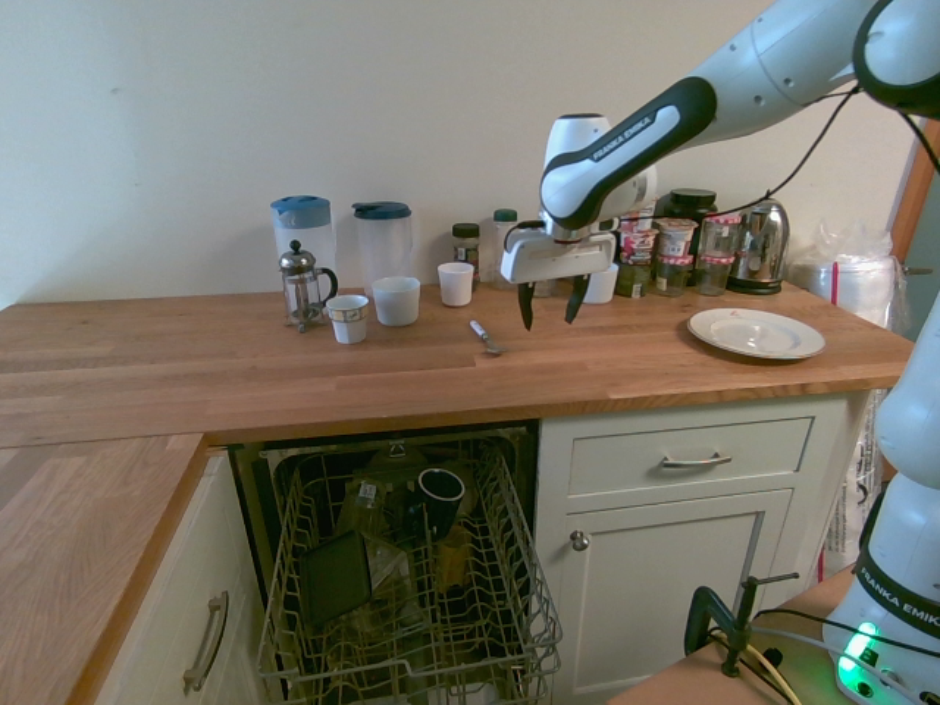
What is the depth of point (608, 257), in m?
0.986
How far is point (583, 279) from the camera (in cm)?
99.8
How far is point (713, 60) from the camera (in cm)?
62.5
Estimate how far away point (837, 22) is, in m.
0.533
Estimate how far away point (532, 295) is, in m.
0.971
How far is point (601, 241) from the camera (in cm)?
96.2
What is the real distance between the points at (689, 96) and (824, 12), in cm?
13.1
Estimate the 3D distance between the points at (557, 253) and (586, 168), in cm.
22.6
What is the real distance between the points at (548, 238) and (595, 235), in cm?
8.1
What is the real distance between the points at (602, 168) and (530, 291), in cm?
28.8
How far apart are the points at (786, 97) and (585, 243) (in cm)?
38.6
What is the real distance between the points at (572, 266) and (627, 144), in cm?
30.0
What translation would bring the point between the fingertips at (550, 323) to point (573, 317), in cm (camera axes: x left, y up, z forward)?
-4.1, 1.0, 0.0
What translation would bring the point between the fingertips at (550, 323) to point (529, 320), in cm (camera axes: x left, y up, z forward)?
4.0, 0.3, -3.8
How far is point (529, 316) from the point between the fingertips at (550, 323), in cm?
6.0
